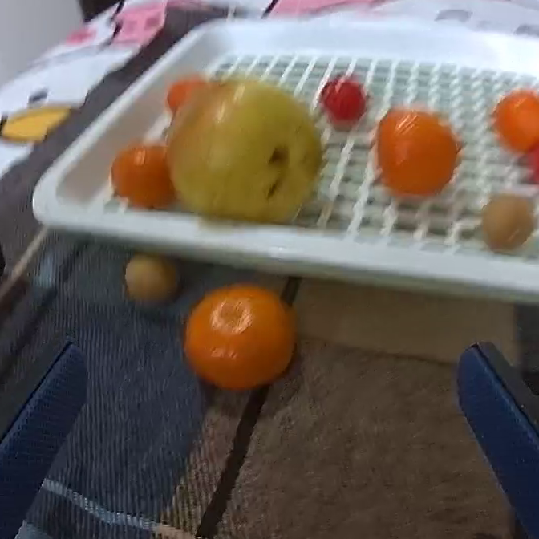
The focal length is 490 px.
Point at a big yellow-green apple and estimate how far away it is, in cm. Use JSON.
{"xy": [244, 151], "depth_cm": 19.6}
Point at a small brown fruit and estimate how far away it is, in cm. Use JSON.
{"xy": [508, 220], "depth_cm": 19.4}
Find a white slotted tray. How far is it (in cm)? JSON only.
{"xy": [352, 271], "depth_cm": 18.0}
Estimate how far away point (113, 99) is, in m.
0.393
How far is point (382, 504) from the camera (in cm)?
14.1
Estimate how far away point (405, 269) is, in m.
0.174
